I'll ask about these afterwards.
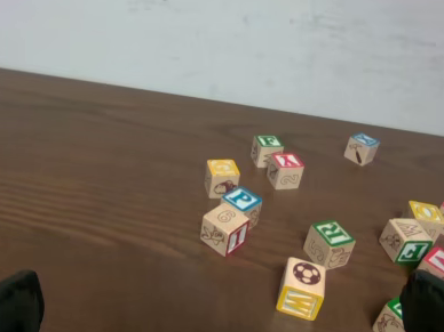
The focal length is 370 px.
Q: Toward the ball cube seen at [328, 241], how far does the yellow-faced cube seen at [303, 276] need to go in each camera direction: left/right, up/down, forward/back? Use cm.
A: right by 3.0, up by 1.8, forward by 3.8
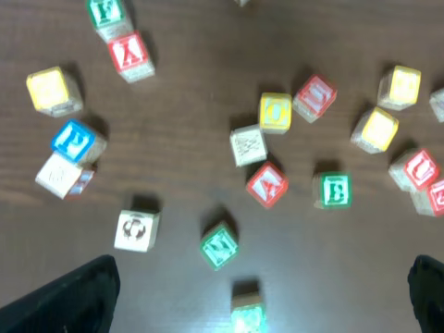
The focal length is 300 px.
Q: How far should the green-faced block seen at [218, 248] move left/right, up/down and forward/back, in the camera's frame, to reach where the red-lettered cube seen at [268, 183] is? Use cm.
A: right by 4.6, up by 6.0, forward by 0.7
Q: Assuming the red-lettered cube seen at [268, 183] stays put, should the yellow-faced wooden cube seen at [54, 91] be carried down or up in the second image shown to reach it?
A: down
